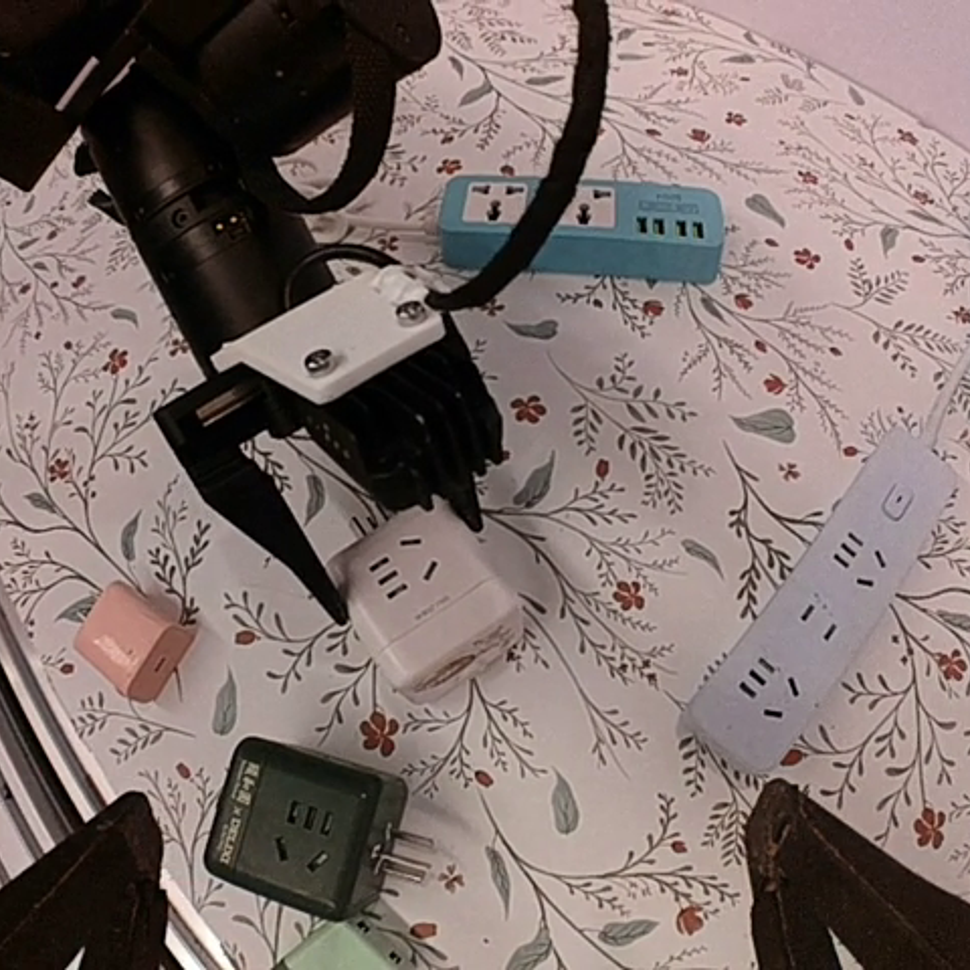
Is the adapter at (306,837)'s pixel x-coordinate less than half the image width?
yes

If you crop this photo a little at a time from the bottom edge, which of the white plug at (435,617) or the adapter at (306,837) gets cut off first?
the adapter

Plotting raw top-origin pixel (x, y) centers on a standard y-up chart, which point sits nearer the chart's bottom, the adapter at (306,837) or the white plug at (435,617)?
the white plug

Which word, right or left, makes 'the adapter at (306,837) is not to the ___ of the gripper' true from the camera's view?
right

